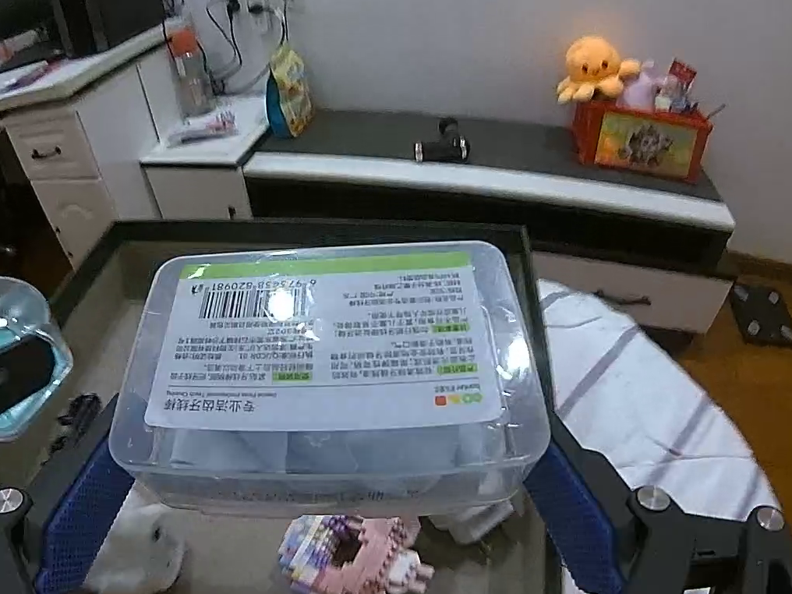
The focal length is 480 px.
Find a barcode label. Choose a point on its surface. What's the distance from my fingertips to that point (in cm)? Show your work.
Where the fingertips would meet: at (329, 404), depth ≈ 12.9 cm
Barcode label: at (255, 301), depth ≈ 10.4 cm
Ahead = object depth − fingertip depth = 10.4 − 12.9 = -2.5 cm
Right of the fingertips ≈ -1.7 cm
Down from the fingertips ≈ -3.0 cm
Total distance = √(ahead² + right² + down²) = √((-2.5)² + (-1.7)² + (-3.0)²) = 4.3 cm
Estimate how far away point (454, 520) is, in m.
0.17
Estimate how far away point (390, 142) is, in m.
1.15
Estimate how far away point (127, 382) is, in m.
0.09
